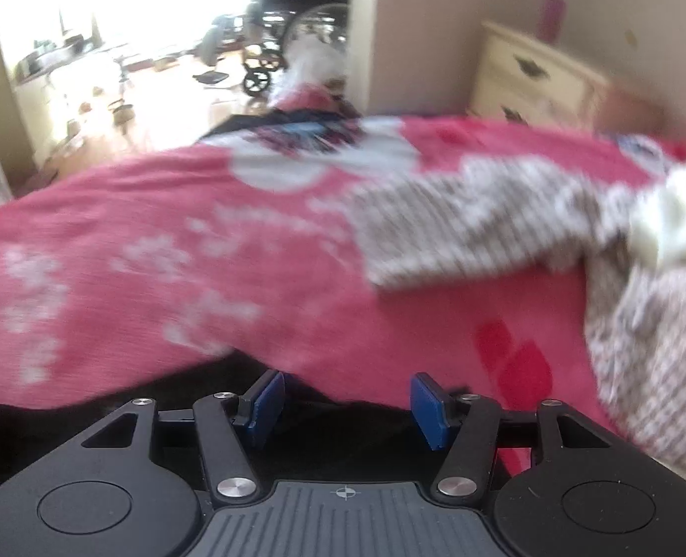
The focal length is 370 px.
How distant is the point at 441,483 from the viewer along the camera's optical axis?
0.061 metres

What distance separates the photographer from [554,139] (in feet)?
1.441

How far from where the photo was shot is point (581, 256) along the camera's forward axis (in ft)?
0.906

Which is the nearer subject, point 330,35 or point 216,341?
point 216,341

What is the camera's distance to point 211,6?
147.5 centimetres

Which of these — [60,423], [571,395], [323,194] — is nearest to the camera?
[60,423]

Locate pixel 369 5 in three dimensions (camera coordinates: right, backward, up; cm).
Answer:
(9.0, -104.2, 95.7)

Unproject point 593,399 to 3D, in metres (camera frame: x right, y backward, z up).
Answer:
(0.174, -0.205, -0.083)

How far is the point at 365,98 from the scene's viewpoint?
1.261 m

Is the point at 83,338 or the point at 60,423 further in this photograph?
the point at 83,338

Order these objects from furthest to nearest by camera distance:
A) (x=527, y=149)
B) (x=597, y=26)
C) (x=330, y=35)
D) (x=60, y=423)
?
(x=330, y=35) → (x=597, y=26) → (x=527, y=149) → (x=60, y=423)

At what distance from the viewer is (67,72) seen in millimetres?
1173

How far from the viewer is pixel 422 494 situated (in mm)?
59

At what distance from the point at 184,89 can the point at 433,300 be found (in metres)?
2.052

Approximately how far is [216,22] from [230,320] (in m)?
1.909

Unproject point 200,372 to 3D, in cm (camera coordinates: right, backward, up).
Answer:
(-8.6, -20.8, -5.6)

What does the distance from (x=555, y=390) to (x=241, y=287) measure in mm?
228

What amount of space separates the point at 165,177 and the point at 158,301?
0.153 metres

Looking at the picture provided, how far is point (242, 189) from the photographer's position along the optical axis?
0.319 metres

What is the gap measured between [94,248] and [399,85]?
123.8cm

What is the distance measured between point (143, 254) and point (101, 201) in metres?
0.106

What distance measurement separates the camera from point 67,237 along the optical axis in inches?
10.71

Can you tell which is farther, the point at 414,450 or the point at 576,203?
the point at 576,203
